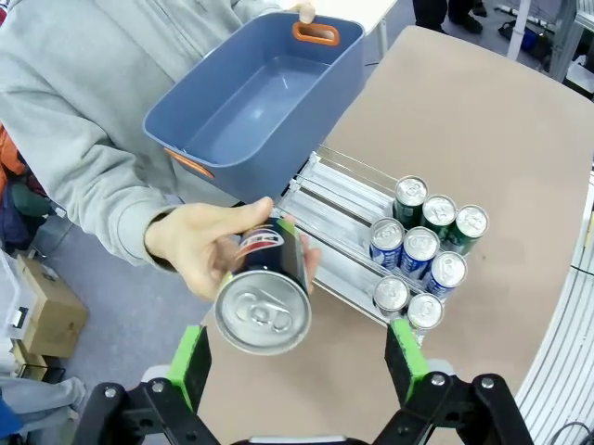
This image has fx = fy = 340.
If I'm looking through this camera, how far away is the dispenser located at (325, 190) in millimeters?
approximately 679 mm

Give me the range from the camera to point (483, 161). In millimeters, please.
approximately 628 mm

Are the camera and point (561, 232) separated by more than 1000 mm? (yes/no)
no

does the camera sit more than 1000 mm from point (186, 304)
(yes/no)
yes

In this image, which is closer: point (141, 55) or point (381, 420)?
point (141, 55)

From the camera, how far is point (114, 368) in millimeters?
approximately 1567 mm

